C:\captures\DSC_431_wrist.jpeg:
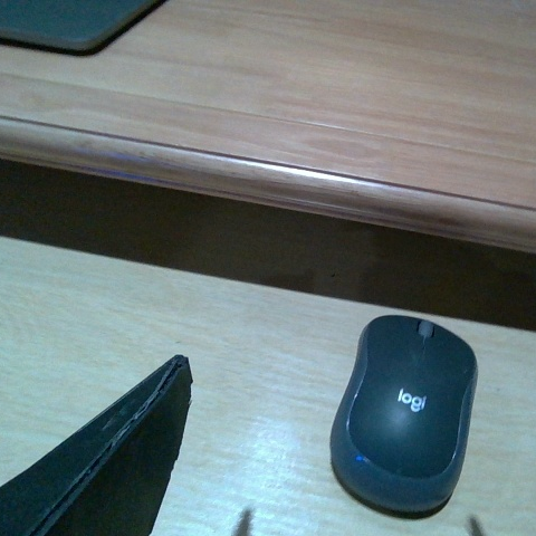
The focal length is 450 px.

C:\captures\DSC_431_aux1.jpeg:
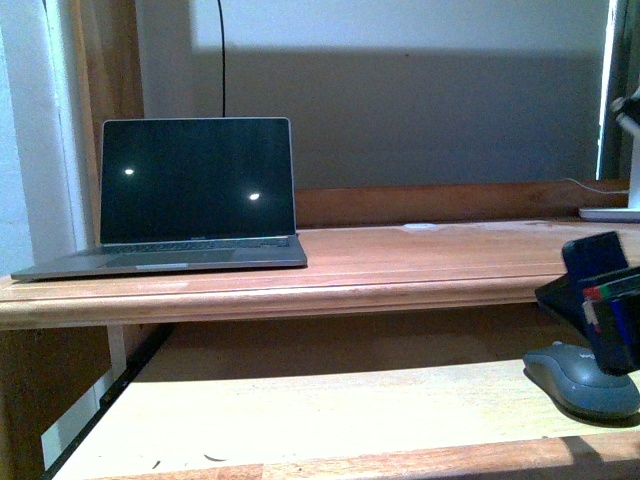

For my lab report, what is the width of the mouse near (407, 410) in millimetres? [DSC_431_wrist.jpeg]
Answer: around 53mm
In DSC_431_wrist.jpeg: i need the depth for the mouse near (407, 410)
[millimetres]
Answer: around 176mm
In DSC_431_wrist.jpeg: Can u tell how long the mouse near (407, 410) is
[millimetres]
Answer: around 84mm
